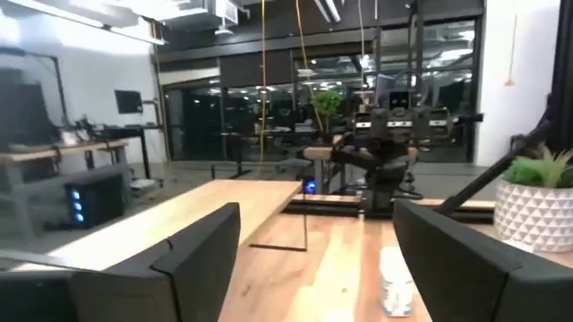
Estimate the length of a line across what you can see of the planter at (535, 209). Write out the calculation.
Actual size ≈ 11.4 cm
Endpoints: (531, 245), (538, 187)
Size in pixels = √((538 − 531)² + (245 − 187)²) = 58 px
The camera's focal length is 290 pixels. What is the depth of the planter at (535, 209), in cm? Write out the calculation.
Distance from the camera = focal length × actual size / size in pixels = 290 × 11.4 / 58 = 57.0 cm
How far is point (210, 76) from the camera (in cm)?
457.5
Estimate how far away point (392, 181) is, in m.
0.755
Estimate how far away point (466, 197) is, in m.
0.700
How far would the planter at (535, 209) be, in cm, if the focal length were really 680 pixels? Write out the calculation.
Distance from the camera = focal length × actual size / size in pixels = 680 × 11.4 / 58 = 133.7 cm
